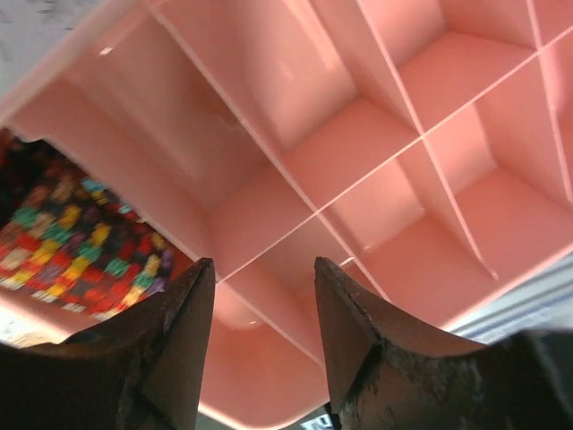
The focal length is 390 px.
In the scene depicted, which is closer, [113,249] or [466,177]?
[113,249]

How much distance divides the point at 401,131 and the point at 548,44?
0.068 meters

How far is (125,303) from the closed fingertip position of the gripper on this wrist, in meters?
0.061

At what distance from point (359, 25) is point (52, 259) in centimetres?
14.7

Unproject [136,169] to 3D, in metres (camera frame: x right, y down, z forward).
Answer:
(-0.073, -0.022, 0.184)

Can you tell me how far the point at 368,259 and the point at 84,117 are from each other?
0.215m

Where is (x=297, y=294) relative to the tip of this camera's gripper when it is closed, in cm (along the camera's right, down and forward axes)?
(1.7, 4.1, 15.1)

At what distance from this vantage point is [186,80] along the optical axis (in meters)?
0.201

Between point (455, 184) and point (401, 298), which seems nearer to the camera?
point (401, 298)

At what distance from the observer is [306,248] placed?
288 mm

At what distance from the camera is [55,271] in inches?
5.42

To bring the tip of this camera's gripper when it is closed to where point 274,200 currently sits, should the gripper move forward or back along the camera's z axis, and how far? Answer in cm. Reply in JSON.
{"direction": "forward", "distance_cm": 6.0}

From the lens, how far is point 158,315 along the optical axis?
88mm

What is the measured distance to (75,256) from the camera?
140 millimetres

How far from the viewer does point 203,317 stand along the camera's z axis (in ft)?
0.394

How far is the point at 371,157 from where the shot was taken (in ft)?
0.616

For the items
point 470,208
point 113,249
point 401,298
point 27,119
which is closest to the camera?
point 27,119

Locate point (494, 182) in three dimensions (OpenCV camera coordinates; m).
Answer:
(0.145, -0.023, 0.278)

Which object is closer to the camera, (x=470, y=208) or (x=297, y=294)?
(x=470, y=208)

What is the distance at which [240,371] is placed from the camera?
271 mm

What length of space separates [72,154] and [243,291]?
11.1 cm

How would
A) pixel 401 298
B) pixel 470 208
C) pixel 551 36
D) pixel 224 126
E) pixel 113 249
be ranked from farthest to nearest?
pixel 470 208
pixel 401 298
pixel 224 126
pixel 551 36
pixel 113 249

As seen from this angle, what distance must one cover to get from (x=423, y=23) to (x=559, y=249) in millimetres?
150

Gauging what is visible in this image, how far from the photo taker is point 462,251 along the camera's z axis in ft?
0.831

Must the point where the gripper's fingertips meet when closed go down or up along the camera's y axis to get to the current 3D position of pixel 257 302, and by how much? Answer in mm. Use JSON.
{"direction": "down", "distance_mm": 29}

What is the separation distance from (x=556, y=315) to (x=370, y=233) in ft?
0.929

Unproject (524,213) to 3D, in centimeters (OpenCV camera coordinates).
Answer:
(14.9, -0.1, 25.0)
